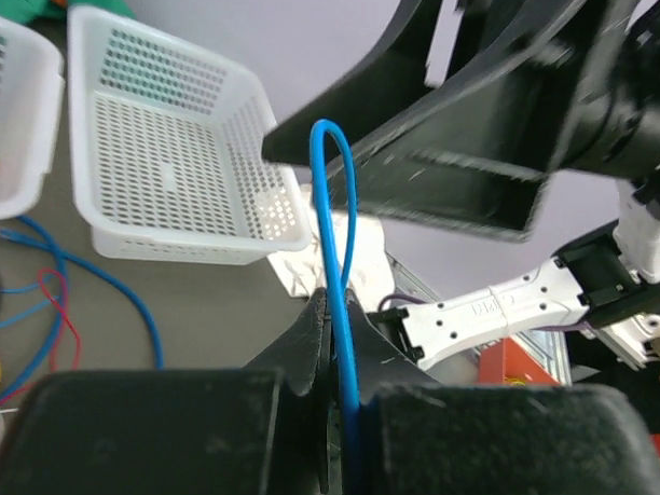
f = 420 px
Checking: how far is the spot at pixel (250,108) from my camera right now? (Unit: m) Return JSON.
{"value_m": 0.650}
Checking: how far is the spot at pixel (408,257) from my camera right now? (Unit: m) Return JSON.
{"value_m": 0.784}
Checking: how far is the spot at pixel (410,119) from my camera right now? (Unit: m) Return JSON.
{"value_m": 0.136}
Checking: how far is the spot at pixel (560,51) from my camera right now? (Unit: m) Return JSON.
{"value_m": 0.134}
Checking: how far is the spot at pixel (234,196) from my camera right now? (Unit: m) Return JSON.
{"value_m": 0.628}
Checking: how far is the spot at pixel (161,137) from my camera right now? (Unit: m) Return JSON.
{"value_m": 0.611}
